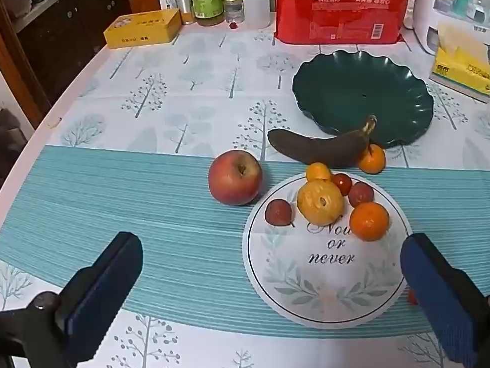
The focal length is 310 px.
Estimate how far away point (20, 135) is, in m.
1.209
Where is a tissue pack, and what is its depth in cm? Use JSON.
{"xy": [463, 64], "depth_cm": 50.0}
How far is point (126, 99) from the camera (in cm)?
53.9
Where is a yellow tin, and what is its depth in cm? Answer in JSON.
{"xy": [142, 29], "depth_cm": 65.6}
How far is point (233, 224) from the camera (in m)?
0.365
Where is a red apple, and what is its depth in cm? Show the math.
Pixel: (235, 177)
Edges: (207, 177), (263, 177)
Size in pixels = 263 - 207 = 56 px
Physical size: about 6.6 cm
Distance = focal length * physical size / size in pixels = 310 * 6.6 / 56 = 36.5 cm
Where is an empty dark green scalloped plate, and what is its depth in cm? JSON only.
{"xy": [363, 97], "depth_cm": 51.1}
